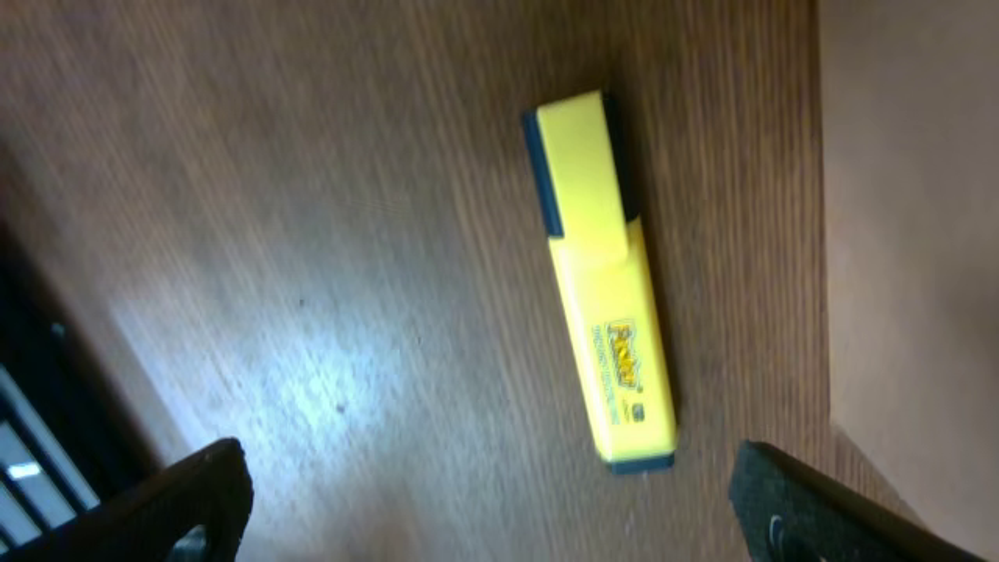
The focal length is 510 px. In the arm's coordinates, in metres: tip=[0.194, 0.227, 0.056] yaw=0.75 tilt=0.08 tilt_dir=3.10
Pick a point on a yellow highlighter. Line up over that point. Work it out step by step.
Yellow highlighter: at (587, 203)
Where the gripper would land: (509, 310)
Error right in the picture: about 0.020 m
Error up in the picture: about 0.039 m
Picture right, in the arm's axes = (cos(yaw), sin(yaw)) = (cos(0.75), sin(0.75)) = (0.732, 0.682)
Picture up, in the arm's axes = (-sin(yaw), cos(yaw)) = (-0.682, 0.732)
Move = error right * picture right + error up * picture up = 0.020 * (0.732, 0.682) + 0.039 * (-0.682, 0.732) = (-0.012, 0.042) m
Goal = tip + move = (0.194, 0.227) + (-0.012, 0.042) = (0.182, 0.269) m
Length of the move = sqrt((-0.012)^2 + 0.042^2) = 0.044 m
Lined up before the move (within 0.02 m)? 0.044 >= 0.02, so no
